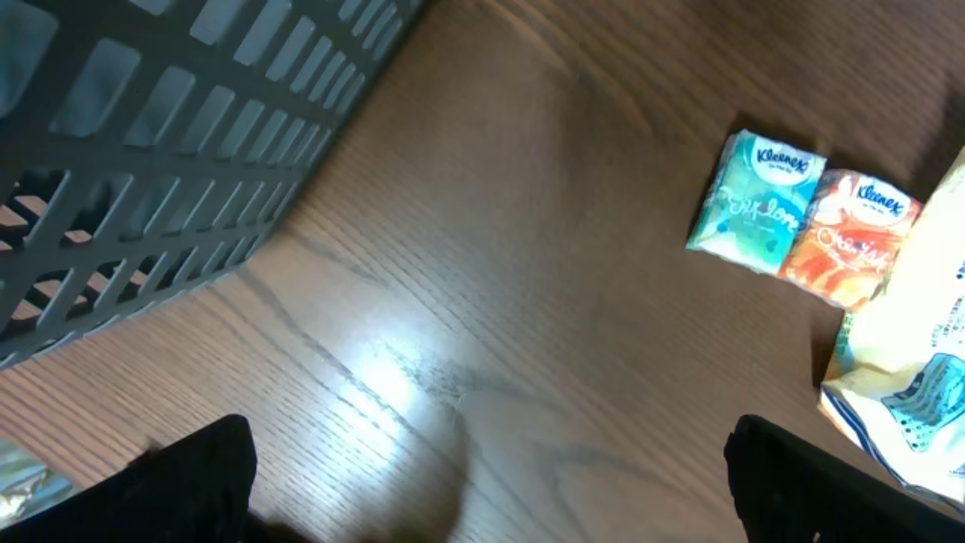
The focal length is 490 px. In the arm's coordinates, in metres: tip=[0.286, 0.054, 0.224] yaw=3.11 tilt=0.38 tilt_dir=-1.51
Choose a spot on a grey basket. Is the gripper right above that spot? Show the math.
Grey basket: pixel (178, 100)
Where the gripper would land: (497, 296)
Error right in the picture ~ -0.100 m
Error up in the picture ~ 0.083 m
Picture right, in the arm's axes = (cos(yaw), sin(yaw)) = (cos(3.11), sin(3.11)) = (-1.000, 0.032)
Picture up, in the arm's axes = (-sin(yaw), cos(yaw)) = (-0.032, -1.000)
Move = error right * picture right + error up * picture up = -0.100 * (-1.000, 0.032) + 0.083 * (-0.032, -1.000) = (0.097, -0.086) m
Target = tip + move = (0.286, 0.054) + (0.097, -0.086) = (0.383, -0.032) m
Length of the move = sqrt(0.097**2 + (-0.086)**2) = 0.130 m
Lined up (within 0.02 m)? 0.130 >= 0.02, so no
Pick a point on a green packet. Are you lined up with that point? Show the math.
Green packet: pixel (35, 487)
Where the gripper would land: (497, 296)
Error right in the picture ~ -0.344 m
Error up in the picture ~ -0.151 m
Picture right, in the arm's axes = (cos(yaw), sin(yaw)) = (cos(3.11), sin(3.11)) = (-1.000, 0.032)
Picture up, in the arm's axes = (-sin(yaw), cos(yaw)) = (-0.032, -1.000)
Move = error right * picture right + error up * picture up = -0.344 * (-1.000, 0.032) + (-0.151) * (-0.032, -1.000) = (0.349, 0.140) m
Target = tip + move = (0.286, 0.054) + (0.349, 0.140) = (0.635, 0.194) m
Length of the move = sqrt(0.349**2 + 0.140**2) = 0.376 m
Lined up (within 0.02 m)? 0.376 >= 0.02, so no
